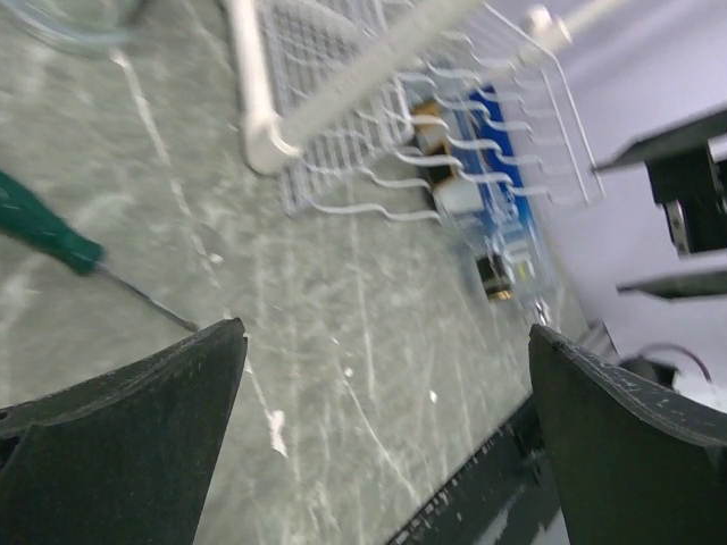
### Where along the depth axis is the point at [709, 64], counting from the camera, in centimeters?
approx. 64.5 cm

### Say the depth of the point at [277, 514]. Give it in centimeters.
approx. 33.8 cm

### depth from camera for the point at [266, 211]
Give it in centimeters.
approx. 41.6 cm

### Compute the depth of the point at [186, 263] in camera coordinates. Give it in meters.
approx. 0.355 m

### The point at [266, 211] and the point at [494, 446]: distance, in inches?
approx. 13.4 in

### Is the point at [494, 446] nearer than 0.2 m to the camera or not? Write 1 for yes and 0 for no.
0

